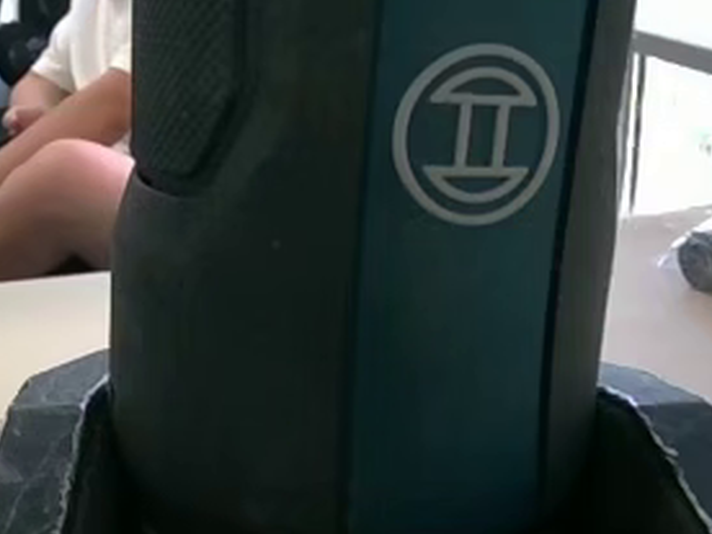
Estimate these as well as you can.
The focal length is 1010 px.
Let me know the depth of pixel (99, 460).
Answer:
Approximately 0.072 meters.
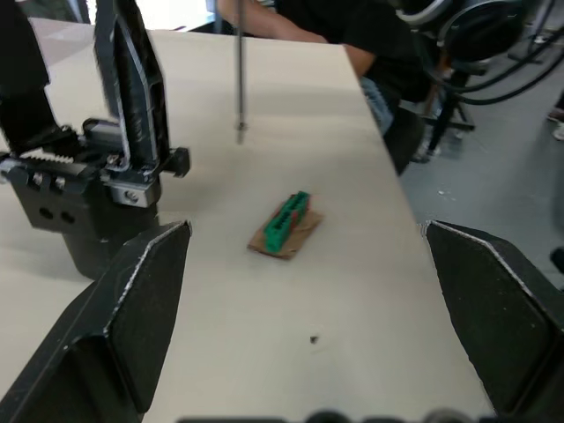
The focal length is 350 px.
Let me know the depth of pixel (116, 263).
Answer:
Approximately 0.070 meters.
